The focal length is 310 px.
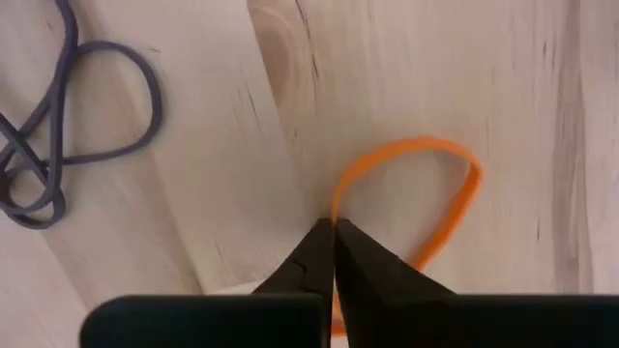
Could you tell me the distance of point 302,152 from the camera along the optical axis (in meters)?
0.094

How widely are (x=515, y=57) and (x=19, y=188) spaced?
0.152 metres

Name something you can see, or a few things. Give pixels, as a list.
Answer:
- orange rubber band [425,193]

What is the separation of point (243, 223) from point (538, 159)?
94 millimetres

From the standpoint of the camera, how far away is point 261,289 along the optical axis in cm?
6.0

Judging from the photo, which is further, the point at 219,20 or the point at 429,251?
the point at 429,251

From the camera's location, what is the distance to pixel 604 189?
9.9 cm

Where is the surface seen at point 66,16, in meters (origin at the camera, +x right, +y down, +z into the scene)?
(-0.063, -0.042, 0.081)

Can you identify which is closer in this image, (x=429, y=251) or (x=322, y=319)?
(x=322, y=319)

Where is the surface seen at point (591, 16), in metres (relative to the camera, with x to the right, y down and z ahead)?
(0.077, -0.043, 0.084)

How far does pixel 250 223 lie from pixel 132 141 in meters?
0.043

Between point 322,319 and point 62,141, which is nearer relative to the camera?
point 322,319

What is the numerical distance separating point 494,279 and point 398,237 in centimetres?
3.9

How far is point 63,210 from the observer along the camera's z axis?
98 mm

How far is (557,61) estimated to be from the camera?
87mm

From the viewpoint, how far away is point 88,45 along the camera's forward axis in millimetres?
84

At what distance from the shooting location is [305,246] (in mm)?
82

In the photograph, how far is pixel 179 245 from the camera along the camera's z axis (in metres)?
0.103
